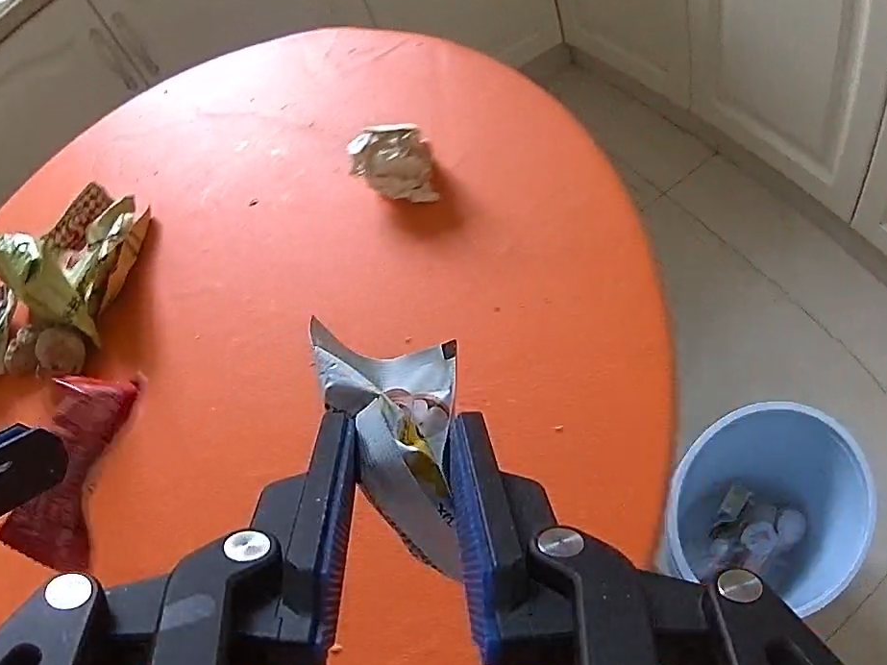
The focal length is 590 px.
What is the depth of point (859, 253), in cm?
80.7
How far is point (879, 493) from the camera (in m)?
0.620
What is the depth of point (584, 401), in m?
0.188
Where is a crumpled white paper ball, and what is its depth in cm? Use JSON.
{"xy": [396, 160], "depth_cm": 25.7}
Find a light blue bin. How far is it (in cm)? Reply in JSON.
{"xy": [771, 506], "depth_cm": 65.3}
